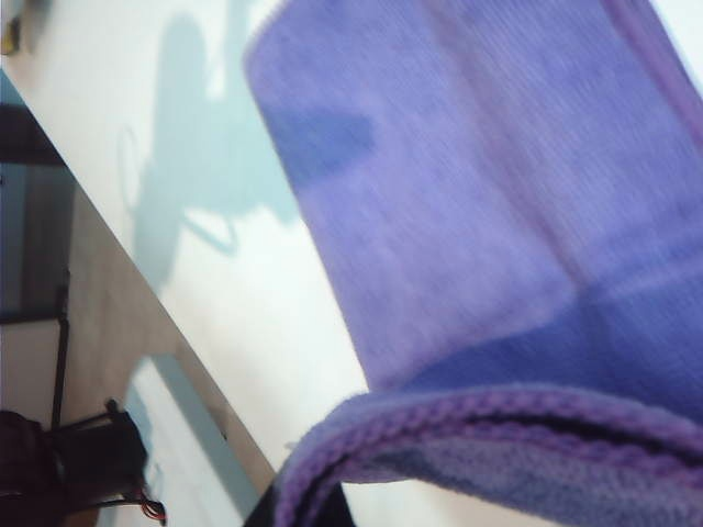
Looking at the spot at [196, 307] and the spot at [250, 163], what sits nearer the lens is the spot at [250, 163].
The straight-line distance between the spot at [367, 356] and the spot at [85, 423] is 34.1 cm.
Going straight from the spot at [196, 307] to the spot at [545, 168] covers 25.0 cm.
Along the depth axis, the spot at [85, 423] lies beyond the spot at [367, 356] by 22.0 cm.
